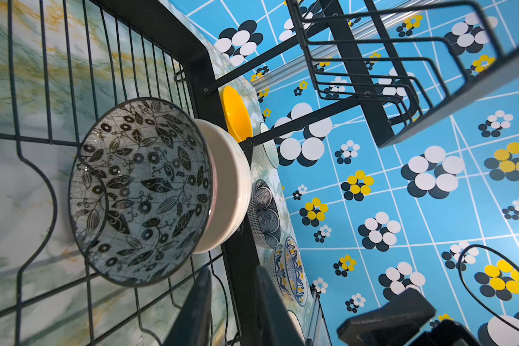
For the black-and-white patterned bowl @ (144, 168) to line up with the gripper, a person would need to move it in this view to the right.
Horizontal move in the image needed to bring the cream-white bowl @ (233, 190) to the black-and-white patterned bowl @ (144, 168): left.
